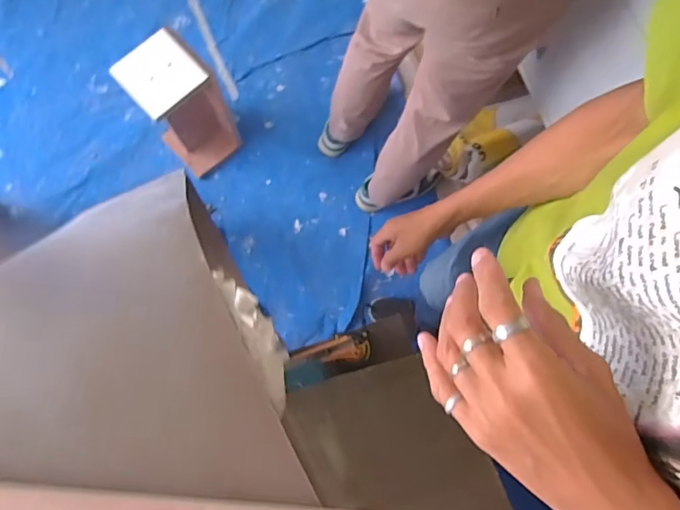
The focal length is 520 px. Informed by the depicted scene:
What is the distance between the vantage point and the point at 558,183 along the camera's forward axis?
1.668 ft

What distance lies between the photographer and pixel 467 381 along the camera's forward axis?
29.1cm

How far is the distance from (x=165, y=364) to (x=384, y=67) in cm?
85.6

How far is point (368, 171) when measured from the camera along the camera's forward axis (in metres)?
1.532

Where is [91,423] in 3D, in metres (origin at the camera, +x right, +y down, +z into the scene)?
(-0.226, 0.153, 0.462)

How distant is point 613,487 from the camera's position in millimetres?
256

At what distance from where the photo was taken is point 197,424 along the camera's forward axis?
0.488 metres

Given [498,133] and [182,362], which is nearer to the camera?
[182,362]

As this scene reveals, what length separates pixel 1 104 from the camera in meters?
1.651

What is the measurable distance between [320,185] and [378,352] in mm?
763

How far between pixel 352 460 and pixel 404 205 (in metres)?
0.920

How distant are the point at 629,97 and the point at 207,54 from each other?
147.0 cm

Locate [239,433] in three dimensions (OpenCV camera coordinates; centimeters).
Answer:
(-9.7, 17.2, 48.9)

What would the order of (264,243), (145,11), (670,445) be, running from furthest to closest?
(145,11)
(264,243)
(670,445)

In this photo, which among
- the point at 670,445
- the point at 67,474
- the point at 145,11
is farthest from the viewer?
the point at 145,11

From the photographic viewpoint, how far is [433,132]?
3.299ft

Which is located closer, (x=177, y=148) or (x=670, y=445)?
(x=670, y=445)

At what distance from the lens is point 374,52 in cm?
110.7

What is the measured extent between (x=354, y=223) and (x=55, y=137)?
98.3 cm

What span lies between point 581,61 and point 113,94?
1.368m

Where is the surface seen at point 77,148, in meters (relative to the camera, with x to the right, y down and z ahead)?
(-0.798, -0.320, 1.571)

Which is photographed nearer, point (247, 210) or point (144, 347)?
point (144, 347)

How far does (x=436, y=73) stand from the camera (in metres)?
0.824
